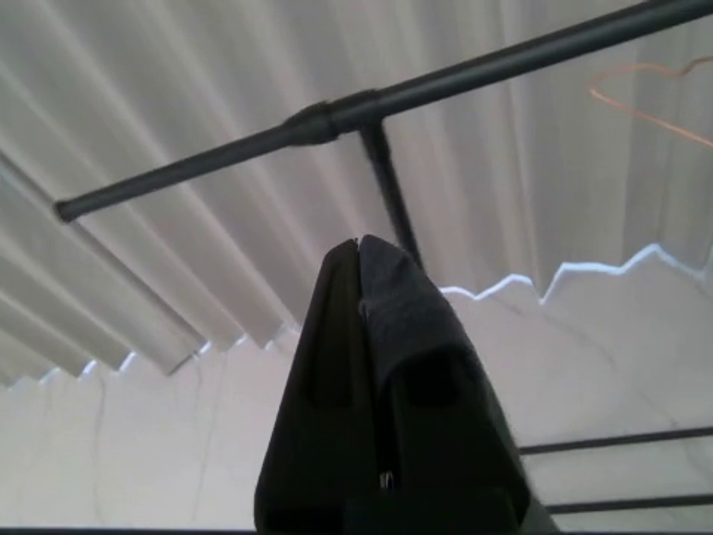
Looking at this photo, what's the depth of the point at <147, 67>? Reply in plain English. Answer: About 0.962 metres.
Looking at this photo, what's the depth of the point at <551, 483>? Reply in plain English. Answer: About 1.198 metres.
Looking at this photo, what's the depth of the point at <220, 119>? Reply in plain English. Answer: About 1.068 metres.
